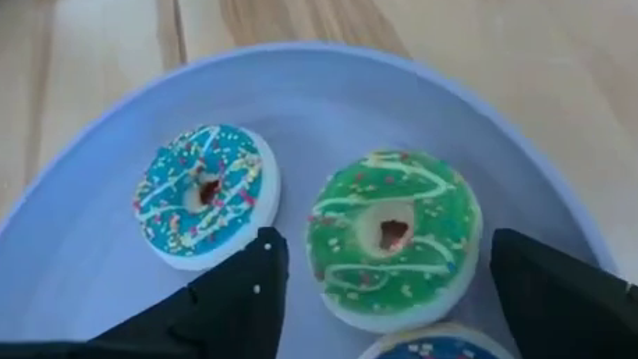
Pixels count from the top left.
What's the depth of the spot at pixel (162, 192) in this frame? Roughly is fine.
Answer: ~6 inches
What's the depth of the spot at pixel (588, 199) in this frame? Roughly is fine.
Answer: ~5 inches
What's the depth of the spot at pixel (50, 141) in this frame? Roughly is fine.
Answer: ~8 inches
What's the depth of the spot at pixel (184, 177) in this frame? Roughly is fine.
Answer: ~6 inches
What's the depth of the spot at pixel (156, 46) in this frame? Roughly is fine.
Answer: ~8 inches
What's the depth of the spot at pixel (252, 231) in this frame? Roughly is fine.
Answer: ~5 inches
